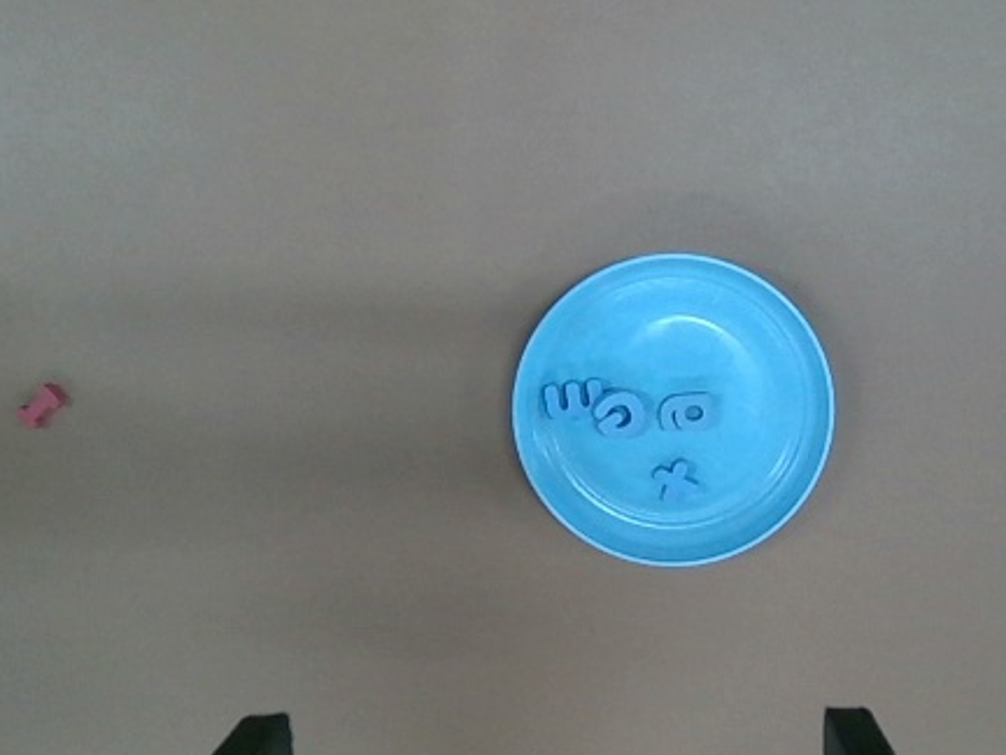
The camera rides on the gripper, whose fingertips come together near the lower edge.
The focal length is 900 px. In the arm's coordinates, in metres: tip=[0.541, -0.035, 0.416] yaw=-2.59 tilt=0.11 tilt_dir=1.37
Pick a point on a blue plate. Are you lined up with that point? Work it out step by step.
Blue plate: at (671, 383)
Going straight down, the gripper lands at: (643, 362)
Error right in the picture ≈ 0.017 m
Error up in the picture ≈ -0.014 m
Picture right, in the arm's axes = (cos(yaw), sin(yaw)) = (cos(-2.59), sin(-2.59)) = (-0.852, -0.524)
Picture up, in the arm's axes = (-sin(yaw), cos(yaw)) = (0.524, -0.852)
Move = error right × picture right + error up × picture up = 0.017 × (-0.852, -0.524) + (-0.014) × (0.524, -0.852) = (-0.022, 0.003) m
Target = tip + move = (0.541, -0.035) + (-0.022, 0.003) = (0.519, -0.032) m
Distance to move = √((-0.022)² + 0.003²) = 0.022 m
Lined up (within 0.02 m)? 0.022 ≥ 0.02, so no
